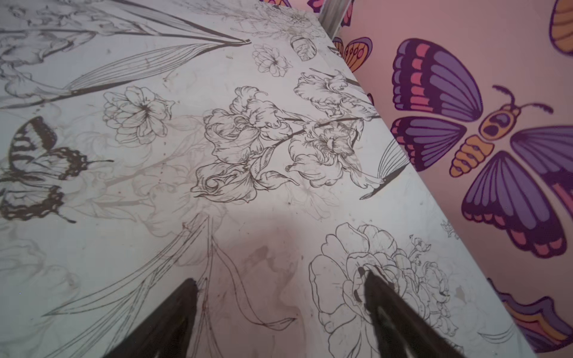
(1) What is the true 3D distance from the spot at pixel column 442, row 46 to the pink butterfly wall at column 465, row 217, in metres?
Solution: 0.207 m.
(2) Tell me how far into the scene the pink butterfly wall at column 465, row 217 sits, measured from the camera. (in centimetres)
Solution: 25.7 cm.
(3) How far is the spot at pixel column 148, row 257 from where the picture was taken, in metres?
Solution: 0.132 m.
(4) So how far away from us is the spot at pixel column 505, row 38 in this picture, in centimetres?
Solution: 20.9 cm.
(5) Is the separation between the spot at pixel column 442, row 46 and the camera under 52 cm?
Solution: Yes.
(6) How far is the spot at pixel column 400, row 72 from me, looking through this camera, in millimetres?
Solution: 312 mm.
